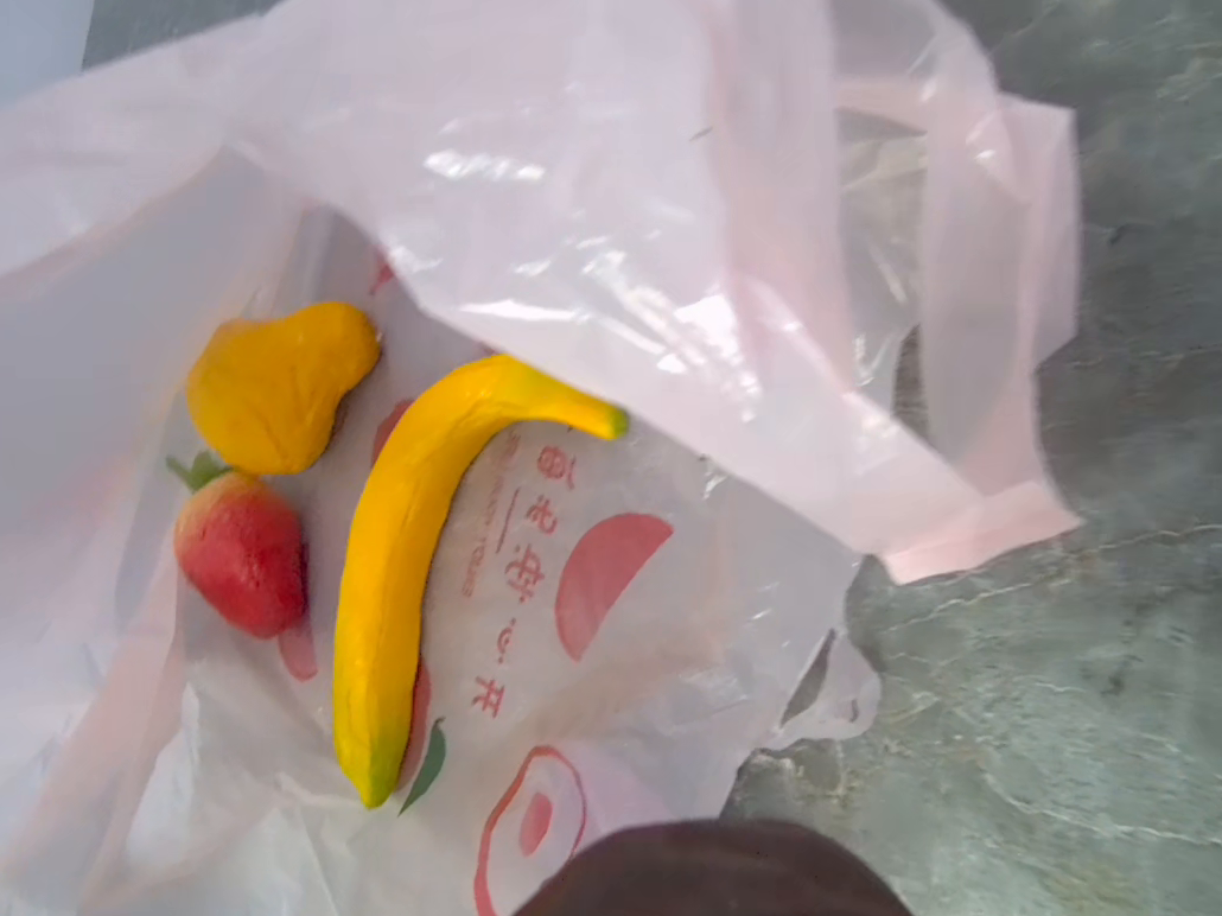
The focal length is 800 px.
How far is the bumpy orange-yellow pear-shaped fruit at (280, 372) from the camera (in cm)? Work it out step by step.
Actual span ≈ 7.7 cm
Edges: (227, 462), (321, 303)
Apparent span = √((321 - 227)² + (462 - 303)²) = 185 px
Depth = focal length × actual span / apparent span = 800 × 7.7 / 185 = 33.3 cm
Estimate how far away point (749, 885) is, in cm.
8.1
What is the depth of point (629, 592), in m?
0.285
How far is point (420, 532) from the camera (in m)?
0.328
